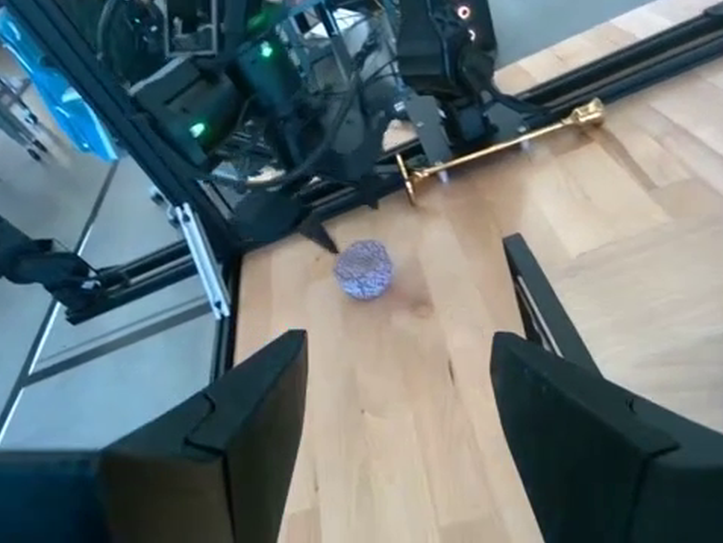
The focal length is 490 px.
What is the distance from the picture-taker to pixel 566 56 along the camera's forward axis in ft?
2.318

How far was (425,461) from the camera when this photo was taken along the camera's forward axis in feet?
1.303

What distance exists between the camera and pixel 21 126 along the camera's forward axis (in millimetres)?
4357

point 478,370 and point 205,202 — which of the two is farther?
point 205,202

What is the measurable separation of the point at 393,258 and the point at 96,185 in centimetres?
352.0

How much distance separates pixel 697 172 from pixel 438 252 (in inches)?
10.46

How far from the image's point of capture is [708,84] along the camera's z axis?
558 millimetres

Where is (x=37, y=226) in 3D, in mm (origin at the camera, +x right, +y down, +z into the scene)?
(-2255, -311, 3378)

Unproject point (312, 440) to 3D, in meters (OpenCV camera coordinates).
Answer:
(-0.045, 0.155, 0.451)

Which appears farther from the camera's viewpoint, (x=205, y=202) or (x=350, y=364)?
(x=205, y=202)

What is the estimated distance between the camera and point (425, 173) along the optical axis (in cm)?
60.2

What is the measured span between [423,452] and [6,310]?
10.505ft

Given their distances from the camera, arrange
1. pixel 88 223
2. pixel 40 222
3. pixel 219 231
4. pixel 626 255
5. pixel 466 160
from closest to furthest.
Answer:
pixel 626 255, pixel 466 160, pixel 219 231, pixel 88 223, pixel 40 222

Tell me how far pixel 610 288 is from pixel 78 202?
3788 millimetres

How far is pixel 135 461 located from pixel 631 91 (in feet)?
2.296

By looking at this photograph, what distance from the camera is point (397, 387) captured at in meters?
0.454

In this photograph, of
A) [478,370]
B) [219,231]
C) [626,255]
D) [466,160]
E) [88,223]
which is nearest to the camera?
[626,255]

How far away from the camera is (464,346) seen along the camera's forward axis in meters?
0.455

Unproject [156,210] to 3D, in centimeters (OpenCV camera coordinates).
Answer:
(-117.2, -35.2, 280.0)

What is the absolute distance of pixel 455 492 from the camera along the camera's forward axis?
0.372m

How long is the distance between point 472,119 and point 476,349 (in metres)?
0.304

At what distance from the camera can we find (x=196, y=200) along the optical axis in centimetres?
62.9
